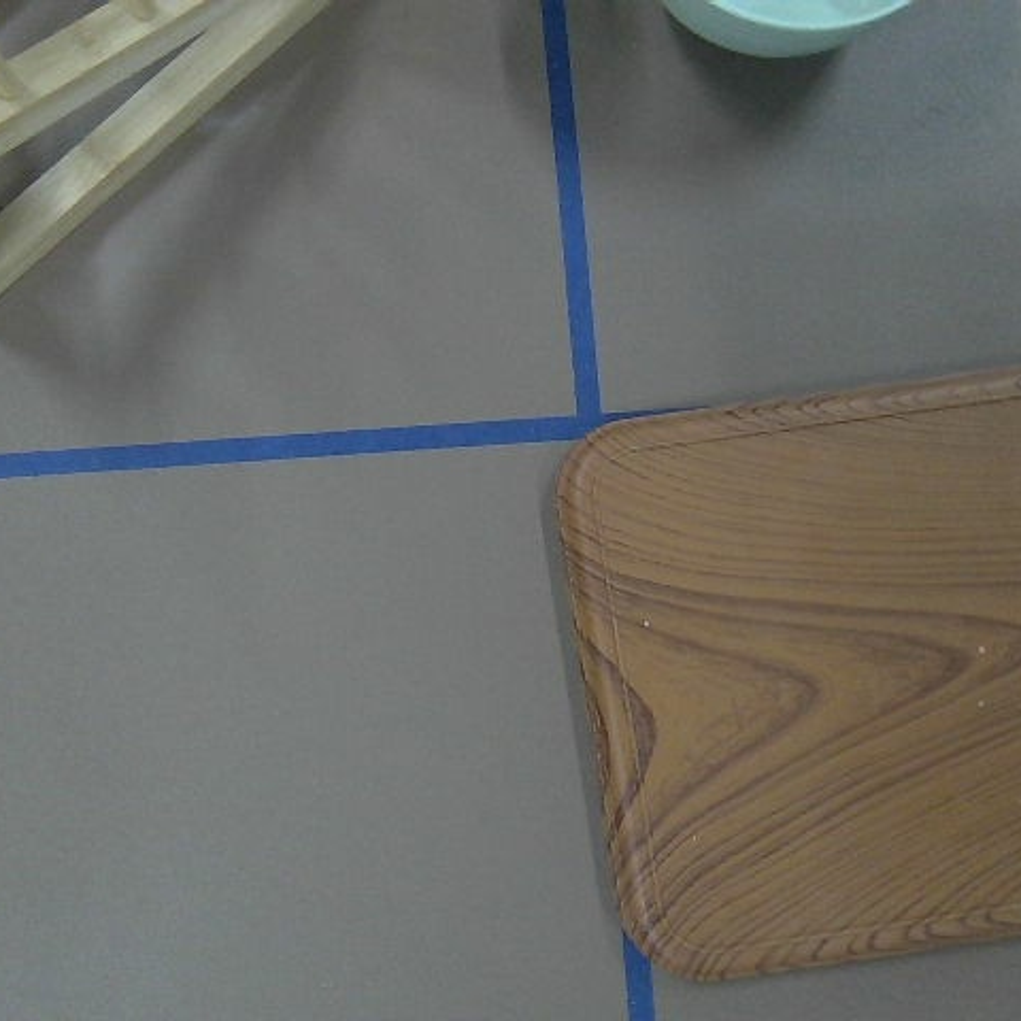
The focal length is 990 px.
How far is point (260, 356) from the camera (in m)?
0.412
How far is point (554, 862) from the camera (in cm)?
38.6
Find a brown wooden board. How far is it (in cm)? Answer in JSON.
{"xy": [832, 594], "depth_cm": 38.7}
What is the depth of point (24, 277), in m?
0.417
